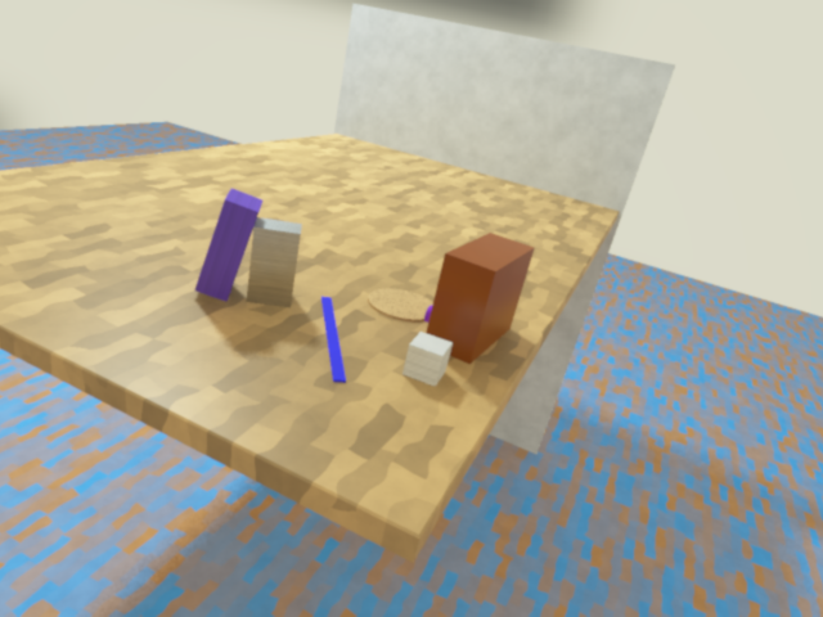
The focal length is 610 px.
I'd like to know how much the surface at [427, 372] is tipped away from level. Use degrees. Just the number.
90
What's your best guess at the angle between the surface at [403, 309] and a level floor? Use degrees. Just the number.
0
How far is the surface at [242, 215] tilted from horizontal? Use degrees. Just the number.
89
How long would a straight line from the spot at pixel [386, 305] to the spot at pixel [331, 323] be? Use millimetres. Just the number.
112
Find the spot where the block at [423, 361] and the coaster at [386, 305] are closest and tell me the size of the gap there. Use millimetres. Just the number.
110
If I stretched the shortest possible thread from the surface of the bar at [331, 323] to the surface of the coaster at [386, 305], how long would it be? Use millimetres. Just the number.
55
